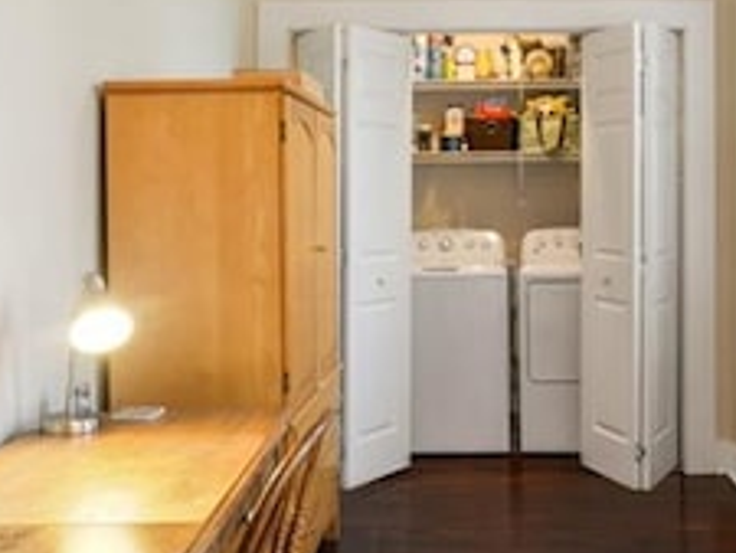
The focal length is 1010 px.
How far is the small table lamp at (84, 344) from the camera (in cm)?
215.2
